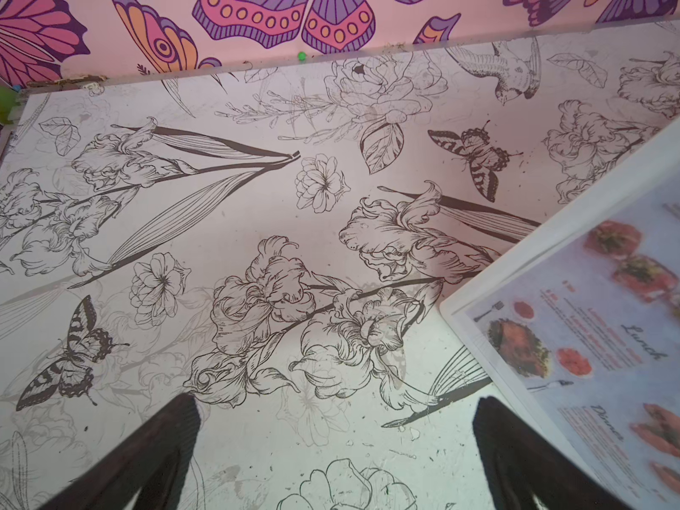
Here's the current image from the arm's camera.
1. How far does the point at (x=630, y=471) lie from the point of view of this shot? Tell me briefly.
Its depth is about 16.3 cm.
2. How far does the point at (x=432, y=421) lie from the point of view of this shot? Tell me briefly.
Its depth is about 21.5 cm.
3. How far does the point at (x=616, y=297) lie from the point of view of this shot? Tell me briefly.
Its depth is about 13.1 cm.
